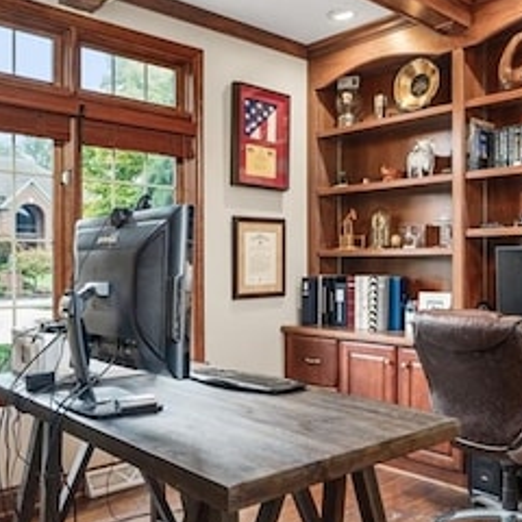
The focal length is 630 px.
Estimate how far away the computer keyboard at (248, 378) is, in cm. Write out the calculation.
Edges: (190, 372), (304, 390)
Actual size ≈ 38.2 cm
Size in pixels = √((304 − 190)² + (390 − 372)²) = 115 px
Distance from the camera = focal length × actual size / size in pixels = 630 × 38.2 / 115 = 209.3 cm
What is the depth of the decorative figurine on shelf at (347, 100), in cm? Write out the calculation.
Edges: (348, 74), (345, 126)
Actual size ≈ 35.4 cm
Size in pixels = √((348 − 345)² + (126 − 74)²) = 52 px
Distance from the camera = focal length × actual size / size in pixels = 630 × 35.4 / 52 = 428.9 cm
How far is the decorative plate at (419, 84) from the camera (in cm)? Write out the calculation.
Edges: (416, 57), (416, 110)
Actual size ≈ 33.3 cm
Size in pixels = 110 − 57 = 53 px
Distance from the camera = focal length × actual size / size in pixels = 630 × 33.3 / 53 = 395.8 cm
